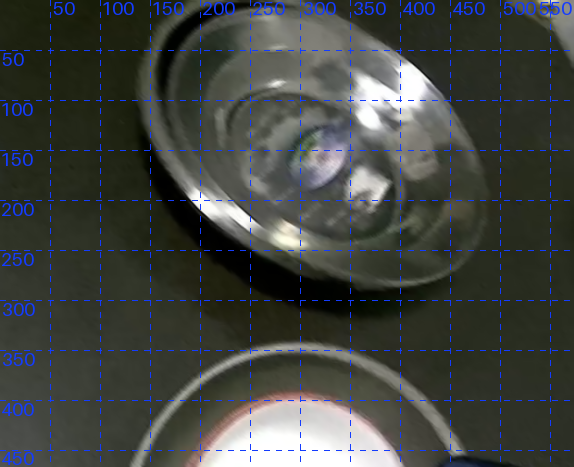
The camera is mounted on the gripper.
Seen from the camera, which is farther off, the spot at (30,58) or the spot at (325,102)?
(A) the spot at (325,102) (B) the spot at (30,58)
A
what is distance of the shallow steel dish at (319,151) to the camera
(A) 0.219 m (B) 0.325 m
B
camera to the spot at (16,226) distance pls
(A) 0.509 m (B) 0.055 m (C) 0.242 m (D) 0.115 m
C
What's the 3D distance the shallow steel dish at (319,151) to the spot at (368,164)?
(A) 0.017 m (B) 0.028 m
B
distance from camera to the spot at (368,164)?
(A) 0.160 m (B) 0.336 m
B
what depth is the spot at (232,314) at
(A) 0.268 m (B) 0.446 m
A
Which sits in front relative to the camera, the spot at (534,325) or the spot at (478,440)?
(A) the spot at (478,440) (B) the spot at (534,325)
A
